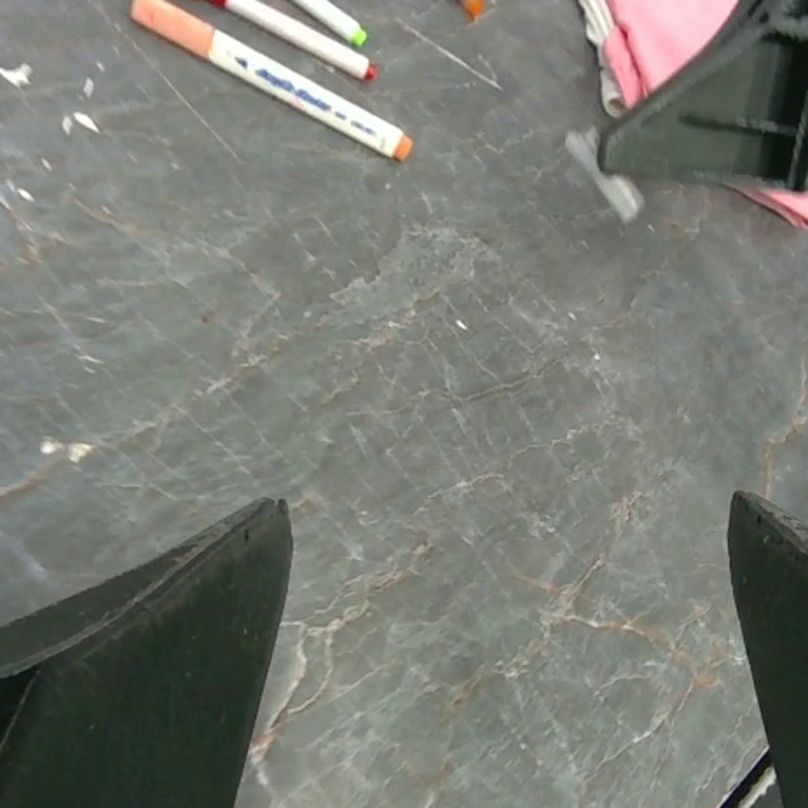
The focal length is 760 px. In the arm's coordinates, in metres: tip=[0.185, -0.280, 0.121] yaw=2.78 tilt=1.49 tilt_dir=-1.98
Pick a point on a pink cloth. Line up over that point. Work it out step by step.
Pink cloth: pixel (643, 60)
Where the gripper would land: (293, 658)
Error right in the image ≈ 0.156 m
Error up in the image ≈ 0.413 m
Image right, in the arm's axes = (cos(yaw), sin(yaw)) = (cos(2.78), sin(2.78)) = (-0.935, 0.354)
Image up, in the arm's axes = (-sin(yaw), cos(yaw)) = (-0.354, -0.935)
Move = error right * image right + error up * image up = 0.156 * (-0.935, 0.354) + 0.413 * (-0.354, -0.935) = (-0.292, -0.331) m
New position = tip + move = (0.185, -0.280) + (-0.292, -0.331) = (-0.107, -0.611) m
Distance to move = sqrt((-0.292)^2 + (-0.331)^2) = 0.441 m
Already lined up (within 0.02 m)? 0.441 >= 0.02, so no
